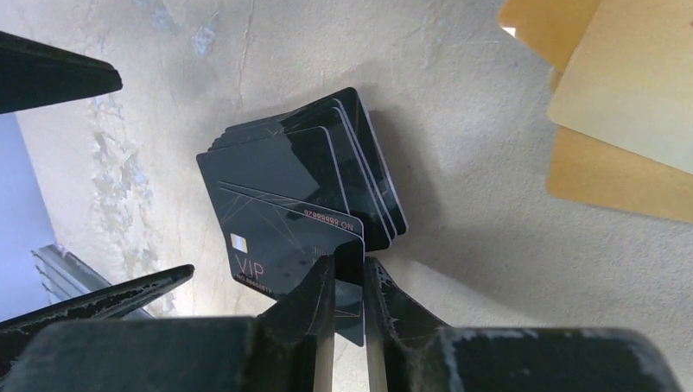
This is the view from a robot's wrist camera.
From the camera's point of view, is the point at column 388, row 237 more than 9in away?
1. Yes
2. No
2

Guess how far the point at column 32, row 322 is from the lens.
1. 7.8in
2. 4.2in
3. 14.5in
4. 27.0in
2

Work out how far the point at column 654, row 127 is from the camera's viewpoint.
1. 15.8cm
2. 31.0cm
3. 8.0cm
3

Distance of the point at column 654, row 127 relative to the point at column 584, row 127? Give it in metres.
0.013m.

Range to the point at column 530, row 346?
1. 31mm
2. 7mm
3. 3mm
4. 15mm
1

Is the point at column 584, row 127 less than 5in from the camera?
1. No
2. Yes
2

